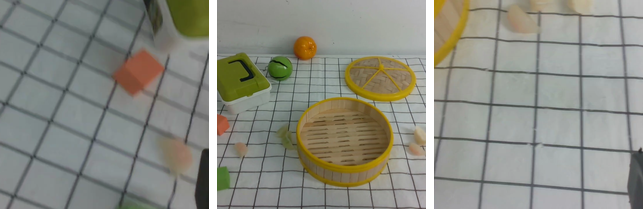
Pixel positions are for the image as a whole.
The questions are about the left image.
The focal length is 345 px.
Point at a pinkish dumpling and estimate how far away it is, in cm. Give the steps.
Location: (176, 155)
Edges: (165, 136), (187, 170)
Size in the image = √((187 − 165)² + (170 − 136)²) = 40 px
Real size ≈ 4.1 cm
Depth = focal length × real size ÷ size in the image = 345 × 4.1 ÷ 40 = 35.4 cm
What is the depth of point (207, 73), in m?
0.43
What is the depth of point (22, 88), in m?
0.35
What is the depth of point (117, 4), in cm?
43.4
